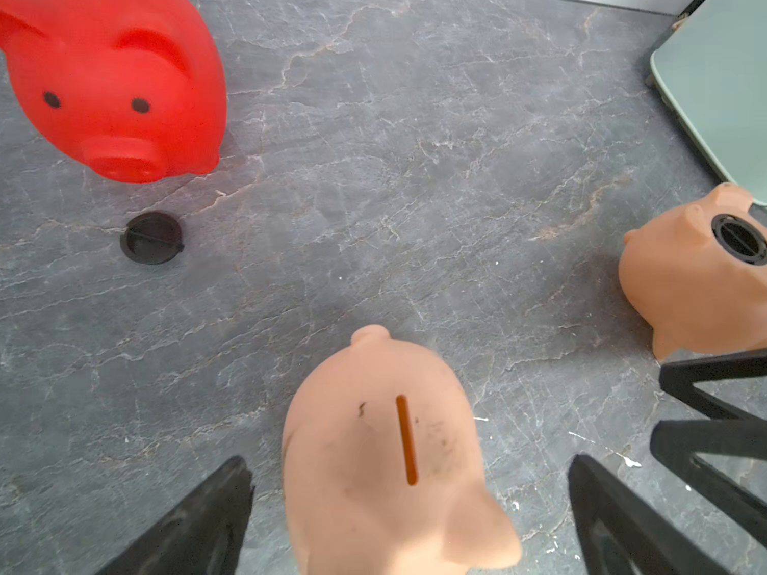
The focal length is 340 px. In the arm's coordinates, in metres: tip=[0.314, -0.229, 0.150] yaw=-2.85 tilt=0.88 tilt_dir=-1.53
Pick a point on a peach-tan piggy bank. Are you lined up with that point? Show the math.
Peach-tan piggy bank: pixel (392, 507)
Going straight down, the gripper lands at: (376, 451)
Offset right in the image ≈ 0.006 m
Offset up in the image ≈ -0.018 m
Image right, in the arm's axes = (cos(yaw), sin(yaw)) = (cos(-2.85), sin(-2.85)) = (-0.958, -0.287)
Image up, in the arm's axes = (-sin(yaw), cos(yaw)) = (0.287, -0.958)
Move = offset right × image right + offset up × image up = 0.006 × (-0.958, -0.287) + (-0.018) × (0.287, -0.958) = (-0.011, 0.016) m
New position = tip + move = (0.314, -0.229) + (-0.011, 0.016) = (0.303, -0.213) m
Distance to move = √((-0.011)² + 0.016²) = 0.019 m
Lined up (within 0.02 m)? 0.019 < 0.02, so yes
